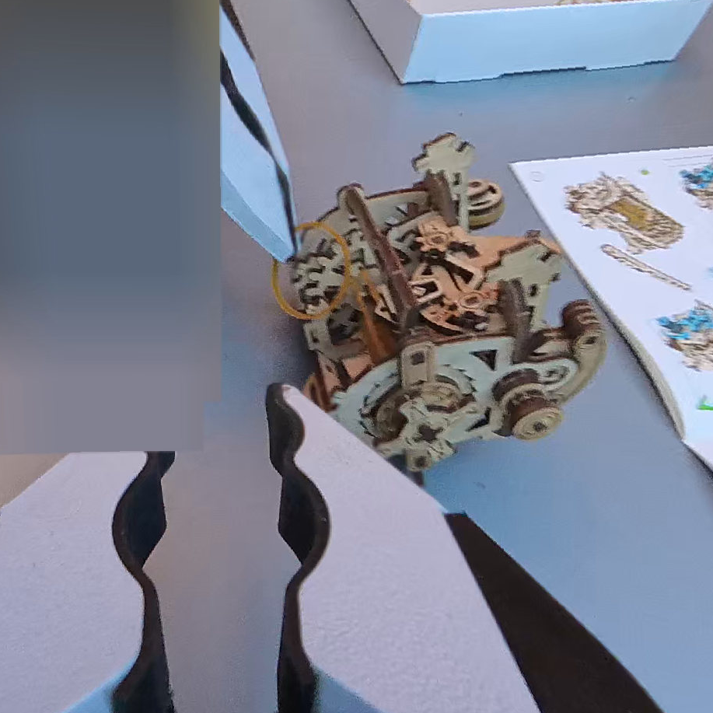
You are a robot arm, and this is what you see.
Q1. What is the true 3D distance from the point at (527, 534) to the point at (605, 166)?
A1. Approx. 0.21 metres

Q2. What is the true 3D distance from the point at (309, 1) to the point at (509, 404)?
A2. Approx. 0.31 metres

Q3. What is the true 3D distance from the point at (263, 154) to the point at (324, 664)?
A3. Approx. 0.15 metres

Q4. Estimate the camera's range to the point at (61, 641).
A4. Approx. 0.07 metres

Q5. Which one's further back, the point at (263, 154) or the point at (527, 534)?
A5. The point at (527, 534)

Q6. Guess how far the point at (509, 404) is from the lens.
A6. Approx. 0.18 metres

